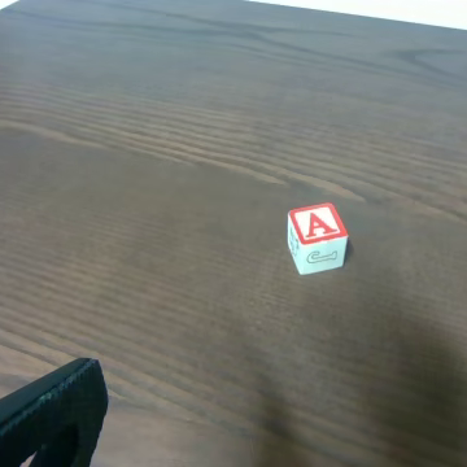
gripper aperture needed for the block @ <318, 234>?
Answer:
3.8 cm
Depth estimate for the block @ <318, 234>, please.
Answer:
25.2 cm
